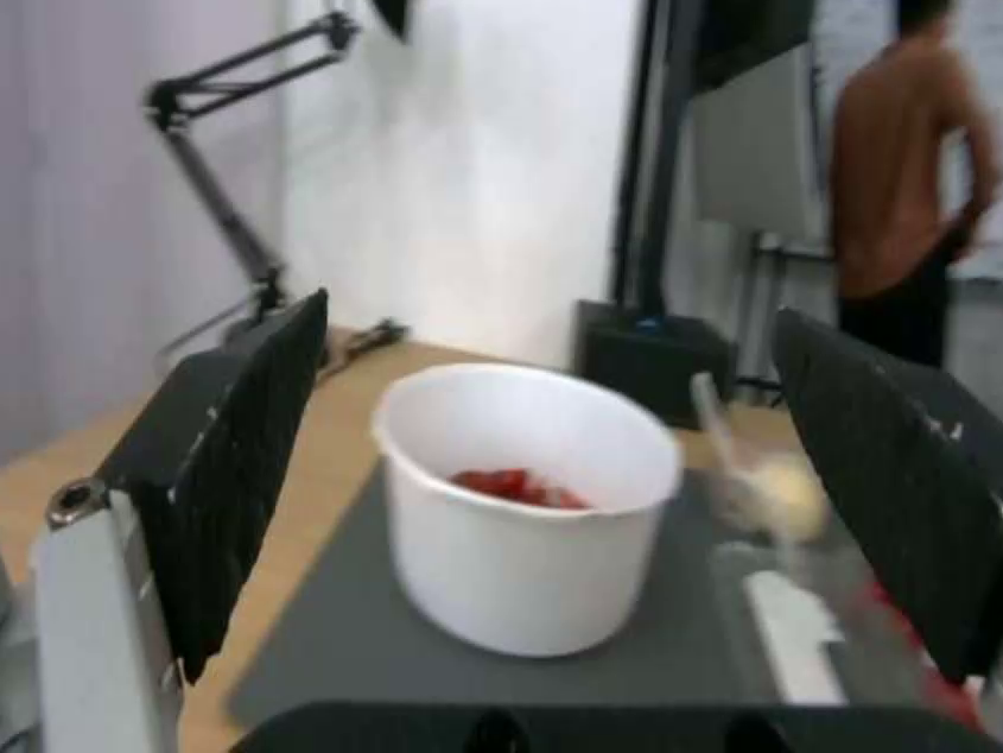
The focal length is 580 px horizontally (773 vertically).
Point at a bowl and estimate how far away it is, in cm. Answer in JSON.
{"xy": [527, 521], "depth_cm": 35.0}
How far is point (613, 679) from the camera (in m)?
0.38
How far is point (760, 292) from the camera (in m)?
2.76
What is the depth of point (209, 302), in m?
0.96
